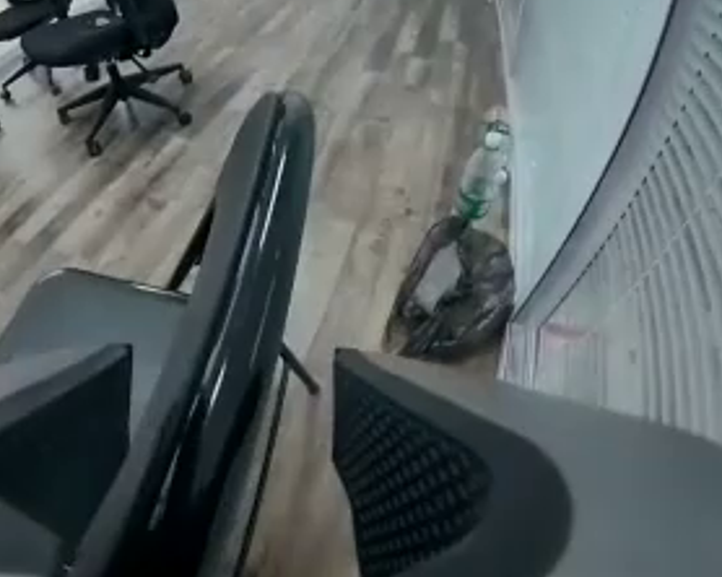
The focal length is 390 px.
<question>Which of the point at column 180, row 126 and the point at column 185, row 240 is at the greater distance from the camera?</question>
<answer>point at column 180, row 126</answer>
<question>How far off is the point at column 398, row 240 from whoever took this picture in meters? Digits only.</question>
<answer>1.157</answer>
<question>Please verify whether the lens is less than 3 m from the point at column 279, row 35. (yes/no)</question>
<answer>yes</answer>
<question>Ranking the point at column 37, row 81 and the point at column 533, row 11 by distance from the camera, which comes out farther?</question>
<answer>point at column 37, row 81</answer>
